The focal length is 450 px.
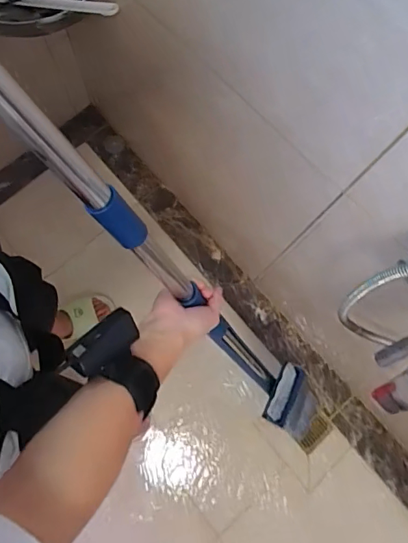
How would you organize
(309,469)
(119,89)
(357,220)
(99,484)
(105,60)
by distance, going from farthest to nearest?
(309,469) → (119,89) → (105,60) → (357,220) → (99,484)

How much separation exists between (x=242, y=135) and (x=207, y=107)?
5.35 inches

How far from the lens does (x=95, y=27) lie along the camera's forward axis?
0.838m

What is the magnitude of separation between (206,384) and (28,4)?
1.006 metres

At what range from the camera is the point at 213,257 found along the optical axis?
1306mm

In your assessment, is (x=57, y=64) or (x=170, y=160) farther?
(x=170, y=160)

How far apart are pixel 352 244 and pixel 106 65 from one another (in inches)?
26.62

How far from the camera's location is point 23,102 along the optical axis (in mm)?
268

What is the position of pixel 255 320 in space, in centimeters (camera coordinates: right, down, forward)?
(12.7, 10.9, 131.6)

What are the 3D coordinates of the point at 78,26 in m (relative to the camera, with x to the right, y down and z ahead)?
(-0.265, -0.519, 0.835)

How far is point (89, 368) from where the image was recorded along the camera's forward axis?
0.425 m

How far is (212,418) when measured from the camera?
4.176 ft

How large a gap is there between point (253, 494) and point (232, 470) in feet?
0.218

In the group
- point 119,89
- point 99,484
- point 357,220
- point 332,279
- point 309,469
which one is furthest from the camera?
point 309,469

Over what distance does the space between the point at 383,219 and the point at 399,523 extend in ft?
3.010

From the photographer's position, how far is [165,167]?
130.3cm

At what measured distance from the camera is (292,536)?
1.253m

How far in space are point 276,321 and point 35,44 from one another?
949 mm

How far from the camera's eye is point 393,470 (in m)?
1.265

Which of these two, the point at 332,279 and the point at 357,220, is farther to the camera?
the point at 332,279

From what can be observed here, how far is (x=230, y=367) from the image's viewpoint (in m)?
1.283

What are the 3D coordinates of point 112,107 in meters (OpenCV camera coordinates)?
(-0.255, -0.456, 1.140)

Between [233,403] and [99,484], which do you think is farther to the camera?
[233,403]
